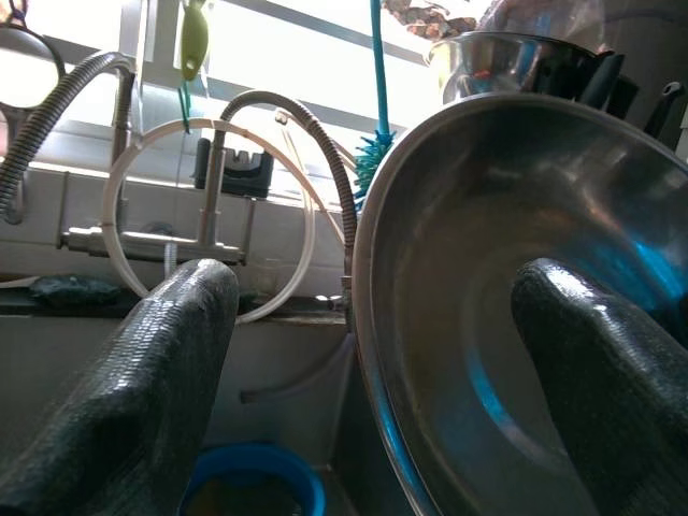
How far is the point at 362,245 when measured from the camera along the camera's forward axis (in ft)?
0.389

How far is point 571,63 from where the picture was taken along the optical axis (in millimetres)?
425

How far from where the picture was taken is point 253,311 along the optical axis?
1.617 feet

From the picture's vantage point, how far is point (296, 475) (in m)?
0.504

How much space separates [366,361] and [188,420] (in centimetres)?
4.6

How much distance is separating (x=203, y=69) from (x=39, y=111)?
16.9cm

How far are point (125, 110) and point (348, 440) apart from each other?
0.453 m

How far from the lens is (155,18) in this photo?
430 mm

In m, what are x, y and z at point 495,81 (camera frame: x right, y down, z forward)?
(0.169, -0.198, 0.481)

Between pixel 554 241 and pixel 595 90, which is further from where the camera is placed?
pixel 595 90

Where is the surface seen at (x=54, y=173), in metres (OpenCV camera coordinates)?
(-0.299, -0.083, 0.433)

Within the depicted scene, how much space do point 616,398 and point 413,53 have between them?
1.825 feet

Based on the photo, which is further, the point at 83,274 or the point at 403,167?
the point at 83,274

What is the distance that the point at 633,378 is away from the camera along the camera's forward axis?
63 mm

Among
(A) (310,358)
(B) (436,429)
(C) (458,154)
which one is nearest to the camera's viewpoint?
(B) (436,429)

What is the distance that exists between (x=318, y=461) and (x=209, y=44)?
523 mm

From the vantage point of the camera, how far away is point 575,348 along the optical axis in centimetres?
7.7

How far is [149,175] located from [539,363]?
1.599 ft

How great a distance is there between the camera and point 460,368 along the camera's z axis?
0.457 feet

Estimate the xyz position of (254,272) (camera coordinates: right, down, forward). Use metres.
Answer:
(-0.111, 0.021, 0.512)

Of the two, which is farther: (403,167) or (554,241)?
(554,241)

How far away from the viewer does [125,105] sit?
41.4 cm

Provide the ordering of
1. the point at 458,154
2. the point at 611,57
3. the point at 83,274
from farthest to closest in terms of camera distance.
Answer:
1. the point at 83,274
2. the point at 611,57
3. the point at 458,154
